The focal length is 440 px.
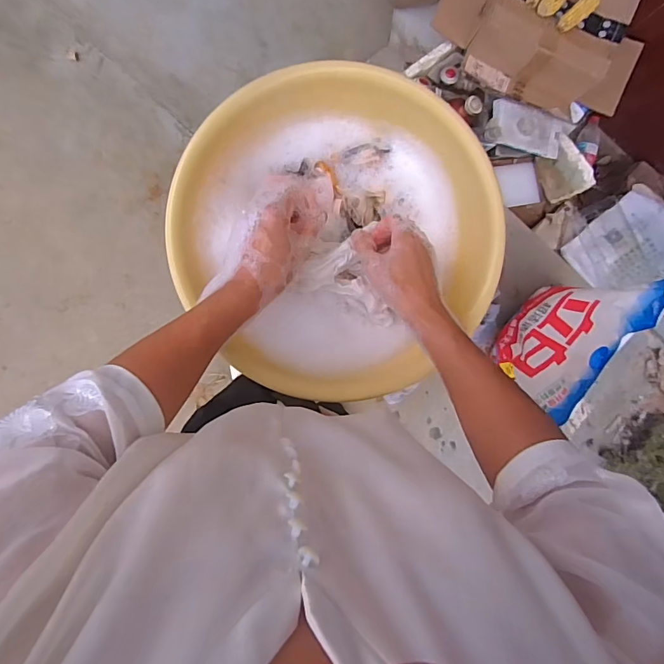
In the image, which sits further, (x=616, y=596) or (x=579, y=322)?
(x=579, y=322)

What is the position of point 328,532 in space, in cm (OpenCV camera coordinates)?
(-0.3, 11.6, 26.7)

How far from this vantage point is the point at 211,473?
277 millimetres

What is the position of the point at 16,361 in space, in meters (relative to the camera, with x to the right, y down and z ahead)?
(-0.947, 0.086, 1.314)

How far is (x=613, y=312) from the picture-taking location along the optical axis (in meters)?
0.831

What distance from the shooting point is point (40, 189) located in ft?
4.622

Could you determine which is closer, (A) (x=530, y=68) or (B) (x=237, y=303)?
(B) (x=237, y=303)

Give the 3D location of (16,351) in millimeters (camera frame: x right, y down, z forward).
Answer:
(-953, 54, 1319)

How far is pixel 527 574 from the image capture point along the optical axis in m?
0.258

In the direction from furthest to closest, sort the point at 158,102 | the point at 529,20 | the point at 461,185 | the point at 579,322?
the point at 158,102, the point at 529,20, the point at 579,322, the point at 461,185

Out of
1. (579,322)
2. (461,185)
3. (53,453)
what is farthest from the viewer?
(579,322)

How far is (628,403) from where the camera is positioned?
169.7cm

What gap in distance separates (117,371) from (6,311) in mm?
1361

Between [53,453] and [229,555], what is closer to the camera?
[229,555]

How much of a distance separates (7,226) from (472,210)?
154.8 centimetres

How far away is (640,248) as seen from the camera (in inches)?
60.91

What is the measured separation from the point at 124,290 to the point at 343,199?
100.1 centimetres

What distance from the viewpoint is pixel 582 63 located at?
1.119 metres

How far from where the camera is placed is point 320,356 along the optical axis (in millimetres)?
539

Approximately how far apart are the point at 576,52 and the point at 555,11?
0.126 m

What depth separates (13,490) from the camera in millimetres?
260

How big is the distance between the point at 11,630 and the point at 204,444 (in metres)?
0.140

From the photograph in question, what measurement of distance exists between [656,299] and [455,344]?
54.5cm
